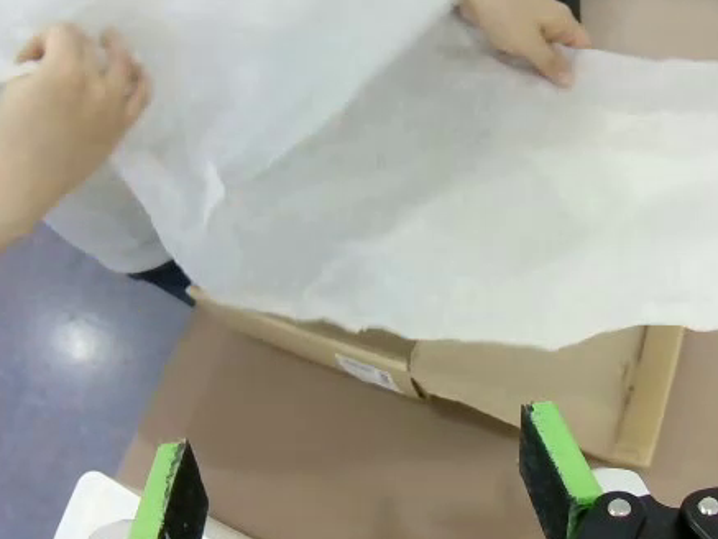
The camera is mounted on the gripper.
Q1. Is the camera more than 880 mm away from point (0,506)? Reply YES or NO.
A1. YES

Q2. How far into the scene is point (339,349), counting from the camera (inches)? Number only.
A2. 18

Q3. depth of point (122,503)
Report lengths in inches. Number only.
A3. 17

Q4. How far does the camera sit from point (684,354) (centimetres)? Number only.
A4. 50

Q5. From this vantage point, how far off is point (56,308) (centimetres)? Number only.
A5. 192

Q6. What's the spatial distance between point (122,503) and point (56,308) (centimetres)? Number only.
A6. 174

